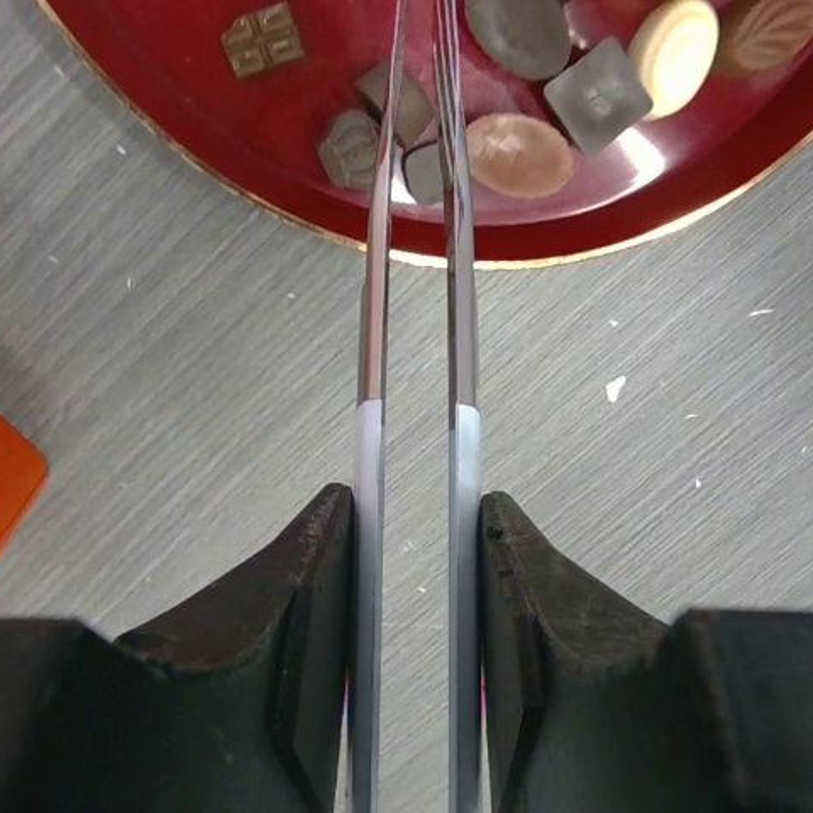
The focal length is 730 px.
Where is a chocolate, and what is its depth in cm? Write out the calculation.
Location: (595, 94)
Endpoints: (564, 124), (634, 71)
Size in the image = sqrt((634 - 564)**2 + (124 - 71)**2) = 88 px
Physical size ~ 2.7 cm
Depth = focal length * physical size / size in the image = 730 * 2.7 / 88 = 22.4 cm
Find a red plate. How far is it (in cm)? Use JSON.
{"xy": [246, 126], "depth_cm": 23.2}
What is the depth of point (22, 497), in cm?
24.4
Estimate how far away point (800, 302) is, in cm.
29.1
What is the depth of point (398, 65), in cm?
20.2
